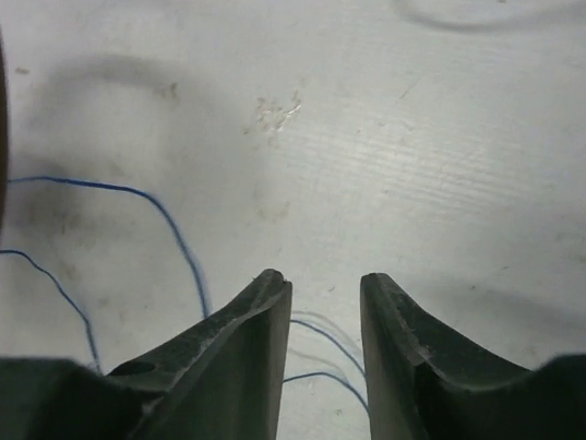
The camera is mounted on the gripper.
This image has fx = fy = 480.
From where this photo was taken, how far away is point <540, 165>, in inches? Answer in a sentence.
The depth is 8.1 inches.

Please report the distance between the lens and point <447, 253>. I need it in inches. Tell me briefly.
Approximately 8.8 inches.

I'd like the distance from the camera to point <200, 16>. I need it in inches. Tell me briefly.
11.0 inches, roughly.

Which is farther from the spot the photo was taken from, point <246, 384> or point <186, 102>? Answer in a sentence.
It would be point <186, 102>.

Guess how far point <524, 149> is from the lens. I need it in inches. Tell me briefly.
Close to 8.2 inches.

